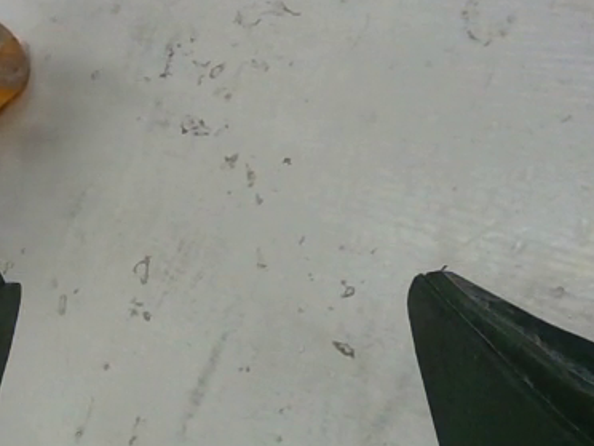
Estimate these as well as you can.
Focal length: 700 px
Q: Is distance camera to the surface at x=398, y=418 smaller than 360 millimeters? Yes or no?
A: yes
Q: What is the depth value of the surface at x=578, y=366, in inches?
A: roughly 3.7 inches
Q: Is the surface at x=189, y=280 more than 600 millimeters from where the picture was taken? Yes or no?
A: no
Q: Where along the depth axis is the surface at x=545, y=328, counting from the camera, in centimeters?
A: roughly 11.1 centimeters
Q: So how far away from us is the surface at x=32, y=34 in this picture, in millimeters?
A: roughly 473 millimeters
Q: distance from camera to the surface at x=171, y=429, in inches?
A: roughly 12.4 inches
